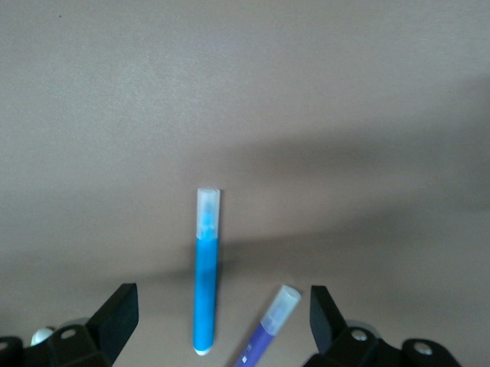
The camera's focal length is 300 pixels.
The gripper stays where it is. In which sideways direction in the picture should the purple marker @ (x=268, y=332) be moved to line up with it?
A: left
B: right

A: left

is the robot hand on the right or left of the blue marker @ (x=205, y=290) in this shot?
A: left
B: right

B: right

